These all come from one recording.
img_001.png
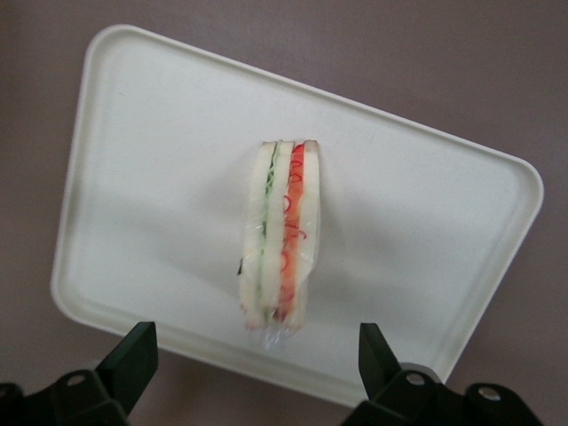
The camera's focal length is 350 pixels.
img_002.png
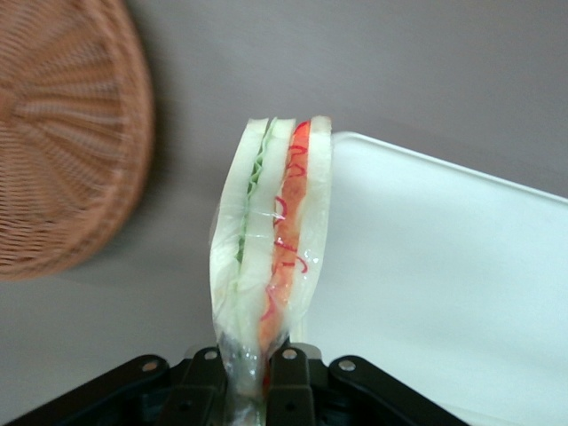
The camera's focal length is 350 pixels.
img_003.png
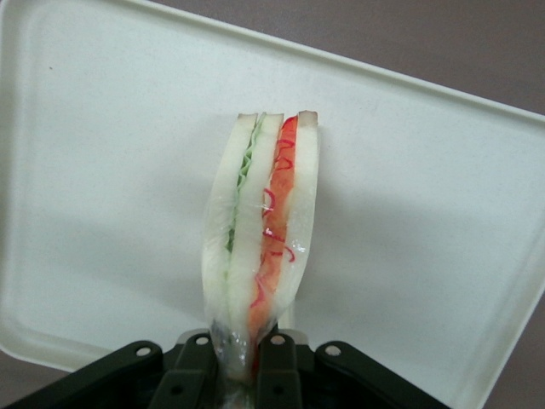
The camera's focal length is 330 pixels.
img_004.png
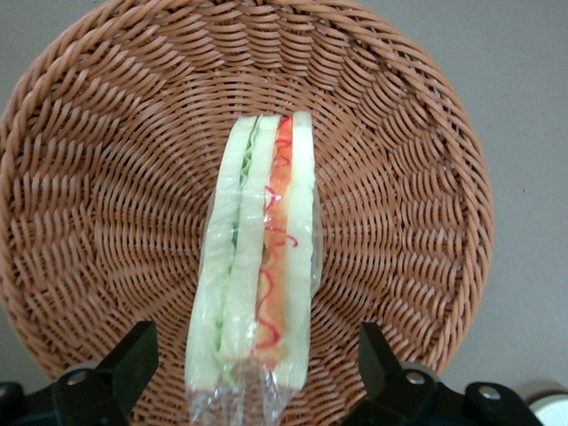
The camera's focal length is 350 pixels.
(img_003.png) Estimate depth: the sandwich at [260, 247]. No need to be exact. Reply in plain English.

The camera is separated from the sandwich at [260, 247] by 143 mm.

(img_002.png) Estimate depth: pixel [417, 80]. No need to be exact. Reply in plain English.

From the lens, pixel [417, 80] is about 287 mm away.

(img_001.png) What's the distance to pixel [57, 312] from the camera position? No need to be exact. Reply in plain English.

Looking through the camera, pixel [57, 312] is about 339 mm away.

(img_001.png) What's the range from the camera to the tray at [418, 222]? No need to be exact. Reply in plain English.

The photo places the tray at [418, 222] at a depth of 296 mm.

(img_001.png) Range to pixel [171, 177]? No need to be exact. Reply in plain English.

Pixel [171, 177] lies at roughly 297 mm from the camera.

